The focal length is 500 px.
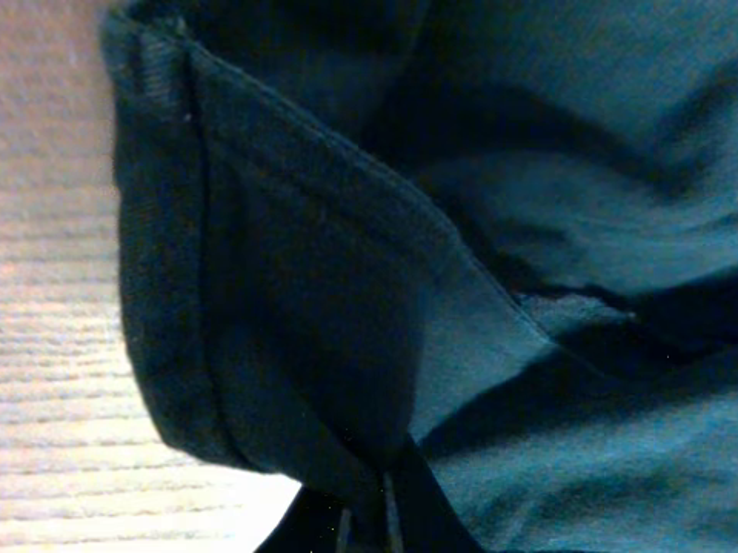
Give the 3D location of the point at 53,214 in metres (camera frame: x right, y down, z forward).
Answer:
(-0.061, -0.012, 0.095)

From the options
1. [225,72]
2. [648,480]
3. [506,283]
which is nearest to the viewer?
[225,72]

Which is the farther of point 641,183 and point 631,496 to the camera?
point 631,496

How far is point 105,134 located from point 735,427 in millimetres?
162

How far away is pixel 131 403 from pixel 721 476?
0.15m

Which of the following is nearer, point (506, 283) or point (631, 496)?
point (506, 283)

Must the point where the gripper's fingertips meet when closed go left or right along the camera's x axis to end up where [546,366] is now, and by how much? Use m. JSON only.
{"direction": "right", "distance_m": 0.045}

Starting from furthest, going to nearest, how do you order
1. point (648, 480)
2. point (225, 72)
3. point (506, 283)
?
1. point (648, 480)
2. point (506, 283)
3. point (225, 72)

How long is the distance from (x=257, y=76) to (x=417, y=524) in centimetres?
7.5

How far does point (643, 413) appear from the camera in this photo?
0.399 ft

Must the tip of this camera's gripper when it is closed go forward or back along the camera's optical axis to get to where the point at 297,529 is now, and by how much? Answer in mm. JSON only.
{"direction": "back", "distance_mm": 36}

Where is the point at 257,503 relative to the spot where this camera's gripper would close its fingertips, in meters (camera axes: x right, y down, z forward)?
(-0.026, 0.023, 0.030)

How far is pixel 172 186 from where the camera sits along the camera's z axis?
9.2 centimetres

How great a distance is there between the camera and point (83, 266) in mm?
99

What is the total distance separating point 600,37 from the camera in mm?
91

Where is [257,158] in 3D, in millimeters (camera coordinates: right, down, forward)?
(-21, -22, 93)

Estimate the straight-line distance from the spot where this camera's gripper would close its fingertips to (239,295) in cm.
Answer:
3.9

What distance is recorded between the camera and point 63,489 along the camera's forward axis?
118 millimetres

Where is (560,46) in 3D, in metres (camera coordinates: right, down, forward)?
(0.035, -0.042, 0.090)

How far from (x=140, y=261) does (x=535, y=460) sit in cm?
10.2

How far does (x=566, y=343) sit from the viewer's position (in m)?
0.12

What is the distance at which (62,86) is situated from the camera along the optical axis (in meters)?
0.09

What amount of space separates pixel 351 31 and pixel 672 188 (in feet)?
0.23

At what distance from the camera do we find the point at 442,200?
0.328 feet

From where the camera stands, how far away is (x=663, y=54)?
9.4cm
